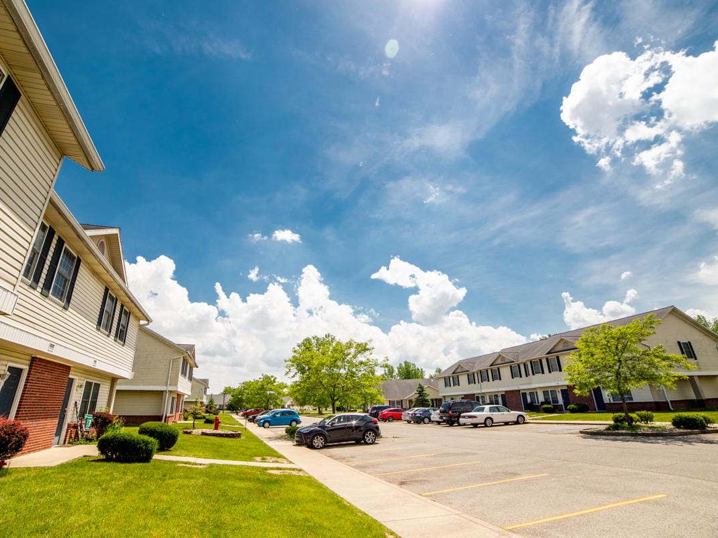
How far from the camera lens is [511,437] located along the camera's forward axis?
20.2 m

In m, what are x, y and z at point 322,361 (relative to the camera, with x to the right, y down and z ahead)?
(-2.86, 7.15, 28.62)

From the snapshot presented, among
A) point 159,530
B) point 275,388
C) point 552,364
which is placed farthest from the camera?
point 275,388

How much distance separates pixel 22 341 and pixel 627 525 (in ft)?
41.9

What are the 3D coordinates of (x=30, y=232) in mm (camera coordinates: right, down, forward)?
(-6074, -678, 6599)

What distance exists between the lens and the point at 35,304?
934 cm

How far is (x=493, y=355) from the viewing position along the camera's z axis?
5114 cm

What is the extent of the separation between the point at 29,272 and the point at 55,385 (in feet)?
15.8

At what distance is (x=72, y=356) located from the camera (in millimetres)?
11614

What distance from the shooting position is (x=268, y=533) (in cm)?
534

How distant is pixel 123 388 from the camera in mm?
27160

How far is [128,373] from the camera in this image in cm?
1860

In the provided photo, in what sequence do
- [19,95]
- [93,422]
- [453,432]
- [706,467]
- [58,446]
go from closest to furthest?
[19,95] < [706,467] < [58,446] < [93,422] < [453,432]

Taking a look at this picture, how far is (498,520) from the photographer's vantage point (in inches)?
259

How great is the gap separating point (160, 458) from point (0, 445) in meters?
5.19

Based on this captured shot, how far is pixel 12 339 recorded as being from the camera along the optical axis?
8110 mm

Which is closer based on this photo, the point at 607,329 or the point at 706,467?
the point at 706,467

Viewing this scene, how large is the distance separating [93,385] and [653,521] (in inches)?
765

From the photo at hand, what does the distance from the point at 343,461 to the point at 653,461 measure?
998cm

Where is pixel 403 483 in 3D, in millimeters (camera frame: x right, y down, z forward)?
(1162, 5706, 9952)

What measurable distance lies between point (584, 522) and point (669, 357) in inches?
694

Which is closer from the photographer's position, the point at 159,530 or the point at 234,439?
the point at 159,530

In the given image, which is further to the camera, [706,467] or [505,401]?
[505,401]
